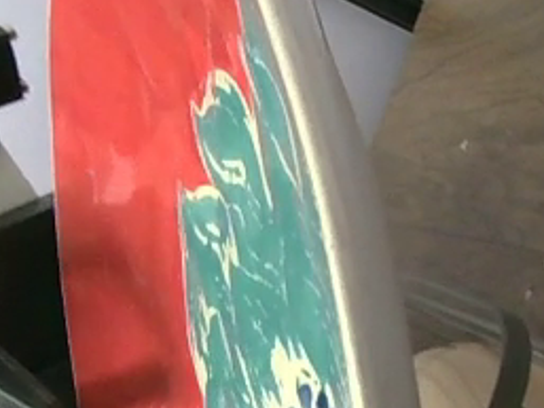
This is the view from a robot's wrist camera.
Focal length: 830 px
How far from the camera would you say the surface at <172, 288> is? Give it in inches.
8.2 in.
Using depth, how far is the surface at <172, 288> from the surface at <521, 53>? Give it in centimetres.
42.5 cm.
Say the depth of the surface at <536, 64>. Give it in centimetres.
53.8 cm.
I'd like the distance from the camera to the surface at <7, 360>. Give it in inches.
8.5 in.
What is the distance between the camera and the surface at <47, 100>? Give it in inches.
31.9 in.
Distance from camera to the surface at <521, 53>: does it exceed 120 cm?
No.
